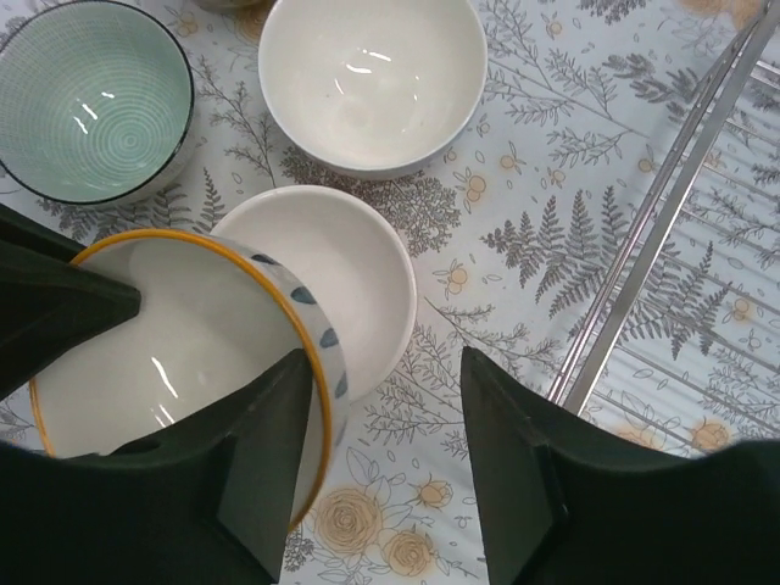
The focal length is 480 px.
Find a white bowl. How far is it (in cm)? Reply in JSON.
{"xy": [372, 84], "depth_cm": 29.2}
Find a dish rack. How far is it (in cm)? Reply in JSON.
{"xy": [680, 323], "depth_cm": 29.5}
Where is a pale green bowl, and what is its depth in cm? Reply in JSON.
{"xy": [99, 88], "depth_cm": 28.8}
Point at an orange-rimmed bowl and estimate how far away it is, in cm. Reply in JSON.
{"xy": [226, 311], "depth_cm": 18.8}
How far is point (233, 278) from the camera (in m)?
0.177
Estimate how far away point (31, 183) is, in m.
0.249
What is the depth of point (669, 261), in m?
0.297
